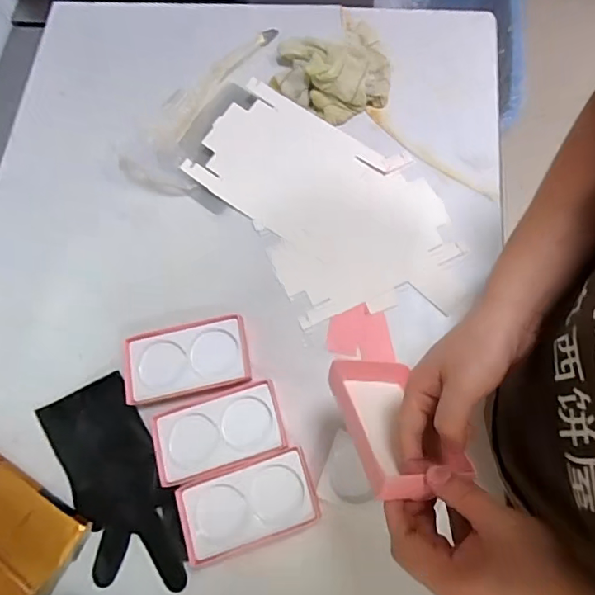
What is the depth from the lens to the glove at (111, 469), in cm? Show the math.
Edge pixels: (99, 378), (172, 592)
Physical size across the line of sight ≈ 26.3 cm
Size in pixels = √((172 - 99)² + (592 - 378)²) = 226 px
Focal length ≈ 500 px
Distance from the camera = focal length × physical size / size in pixels = 500 × 26.3 / 226 = 58.2 cm
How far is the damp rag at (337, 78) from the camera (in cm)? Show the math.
Edge pixels: (272, 88), (381, 48)
Physical size across the line of sight ≈ 16.6 cm
Size in pixels = √((381 - 272)² + (88 - 48)²) = 116 px
Distance from the camera = focal length × physical size / size in pixels = 500 × 16.6 / 116 = 71.6 cm
